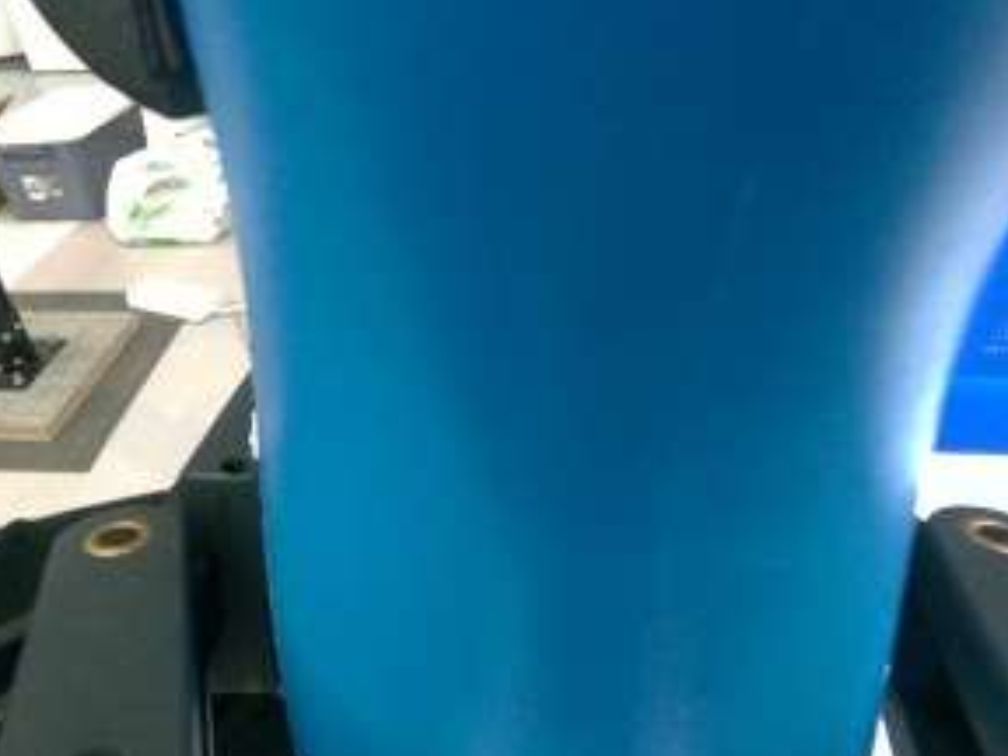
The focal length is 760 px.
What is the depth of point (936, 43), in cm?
3.9
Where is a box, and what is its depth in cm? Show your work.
Location: (57, 141)
Endpoints: (5, 189), (139, 122)
Size in pixels = √((139 − 5)² + (189 − 122)²) = 150 px
True size ≈ 42.5 cm
Distance from the camera = focal length × true size ÷ size in pixels = 760 × 42.5 ÷ 150 = 215.3 cm
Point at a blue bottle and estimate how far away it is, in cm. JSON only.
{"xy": [628, 166], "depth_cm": 4.1}
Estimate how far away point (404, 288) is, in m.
0.05
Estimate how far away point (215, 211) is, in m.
2.03
